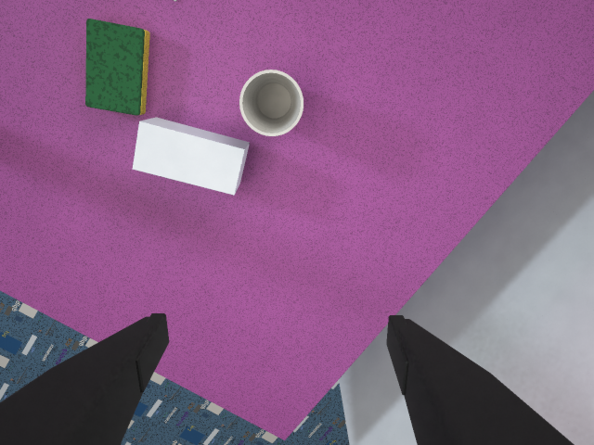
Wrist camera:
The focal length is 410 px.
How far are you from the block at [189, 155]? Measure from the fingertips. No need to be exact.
roughly 0.34 meters
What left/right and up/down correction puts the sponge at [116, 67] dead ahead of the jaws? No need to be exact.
left: 0.20 meters and up: 0.11 meters
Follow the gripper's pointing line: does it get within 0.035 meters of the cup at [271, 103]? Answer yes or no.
no
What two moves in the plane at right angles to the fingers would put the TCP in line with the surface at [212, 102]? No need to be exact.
left: 0.10 meters and up: 0.07 meters
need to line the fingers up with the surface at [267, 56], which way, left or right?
left
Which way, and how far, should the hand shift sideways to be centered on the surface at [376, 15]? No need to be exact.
right: 0.09 meters
